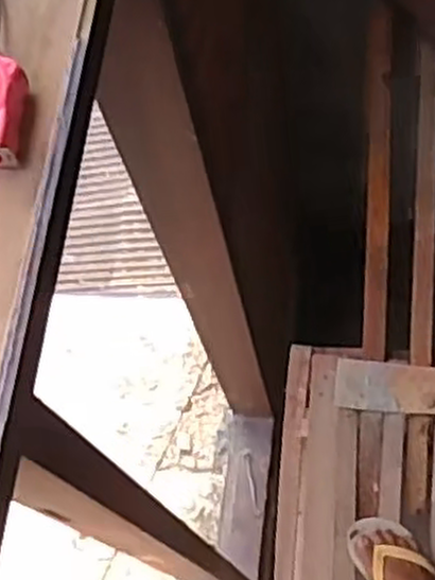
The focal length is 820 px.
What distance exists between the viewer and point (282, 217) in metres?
2.587

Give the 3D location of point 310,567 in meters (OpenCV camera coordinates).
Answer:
(0.160, 0.481, 1.381)

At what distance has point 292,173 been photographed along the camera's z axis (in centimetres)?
249.1

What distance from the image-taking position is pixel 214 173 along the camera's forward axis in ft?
4.779

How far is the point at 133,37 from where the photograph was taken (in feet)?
3.499

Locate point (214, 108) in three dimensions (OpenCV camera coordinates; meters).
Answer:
(-0.001, -0.292, 1.378)

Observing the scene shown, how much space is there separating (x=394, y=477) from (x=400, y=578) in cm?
19.2

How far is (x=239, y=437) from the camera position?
2688mm

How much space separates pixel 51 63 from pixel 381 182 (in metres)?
1.007

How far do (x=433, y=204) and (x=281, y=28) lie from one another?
0.885 meters

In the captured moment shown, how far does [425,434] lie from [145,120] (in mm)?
707

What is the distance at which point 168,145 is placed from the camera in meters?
1.270

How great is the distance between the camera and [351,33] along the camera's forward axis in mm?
2238

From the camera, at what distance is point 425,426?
141.9cm

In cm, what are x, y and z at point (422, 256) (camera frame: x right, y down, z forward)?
(39.9, -6.5, 157.9)

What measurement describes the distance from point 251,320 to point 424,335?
52.2 cm

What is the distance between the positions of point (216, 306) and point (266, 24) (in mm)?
851

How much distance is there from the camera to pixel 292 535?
1.592 m

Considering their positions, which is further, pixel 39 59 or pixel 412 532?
pixel 412 532
